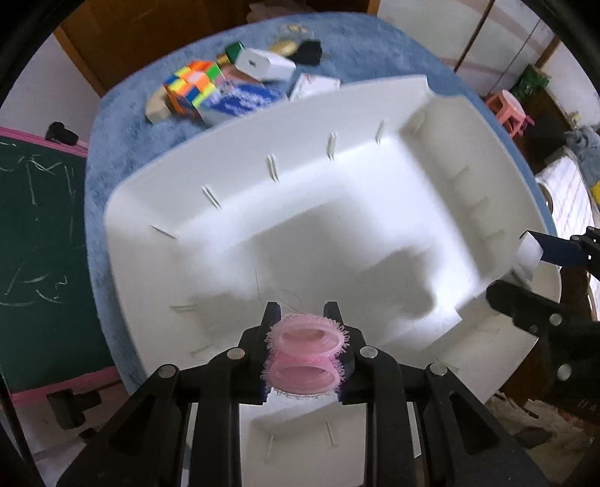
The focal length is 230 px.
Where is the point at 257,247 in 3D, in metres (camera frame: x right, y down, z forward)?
(-0.037, -0.002, 0.196)

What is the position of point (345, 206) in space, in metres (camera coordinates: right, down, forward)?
(0.041, -0.040, 0.204)

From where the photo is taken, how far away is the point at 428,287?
0.190 metres

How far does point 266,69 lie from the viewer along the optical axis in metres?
0.203

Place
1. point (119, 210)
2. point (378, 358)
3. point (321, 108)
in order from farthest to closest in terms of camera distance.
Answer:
point (321, 108), point (119, 210), point (378, 358)

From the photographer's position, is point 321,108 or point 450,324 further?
point 450,324

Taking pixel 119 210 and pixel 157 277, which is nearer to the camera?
pixel 119 210

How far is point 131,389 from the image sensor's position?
163 mm

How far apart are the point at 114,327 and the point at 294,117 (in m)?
0.267

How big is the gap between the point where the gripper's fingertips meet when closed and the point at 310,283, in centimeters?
6.1

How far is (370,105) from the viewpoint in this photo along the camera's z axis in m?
0.161

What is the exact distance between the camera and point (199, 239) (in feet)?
0.646

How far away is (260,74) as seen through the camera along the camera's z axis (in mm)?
209

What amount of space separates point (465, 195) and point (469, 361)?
169 mm

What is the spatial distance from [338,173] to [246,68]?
180 mm

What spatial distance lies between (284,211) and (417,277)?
0.135 meters

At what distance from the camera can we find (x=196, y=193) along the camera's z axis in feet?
0.556

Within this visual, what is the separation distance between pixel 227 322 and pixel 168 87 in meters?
0.266

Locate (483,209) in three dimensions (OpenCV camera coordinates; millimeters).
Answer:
(191, -43, 183)

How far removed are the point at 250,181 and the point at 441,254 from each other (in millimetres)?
194

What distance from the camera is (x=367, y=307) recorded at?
187mm

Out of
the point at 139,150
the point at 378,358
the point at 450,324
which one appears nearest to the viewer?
the point at 378,358

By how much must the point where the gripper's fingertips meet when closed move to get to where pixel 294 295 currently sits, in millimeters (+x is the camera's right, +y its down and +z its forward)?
(-5, 3, 58)

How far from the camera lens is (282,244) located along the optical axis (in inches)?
7.75

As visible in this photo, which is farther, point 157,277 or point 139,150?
point 139,150

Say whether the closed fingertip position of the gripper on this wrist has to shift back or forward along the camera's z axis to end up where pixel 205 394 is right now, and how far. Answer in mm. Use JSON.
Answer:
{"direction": "back", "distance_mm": 77}

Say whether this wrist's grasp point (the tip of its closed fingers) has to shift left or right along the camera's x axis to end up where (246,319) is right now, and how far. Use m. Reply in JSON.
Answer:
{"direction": "left", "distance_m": 0.045}
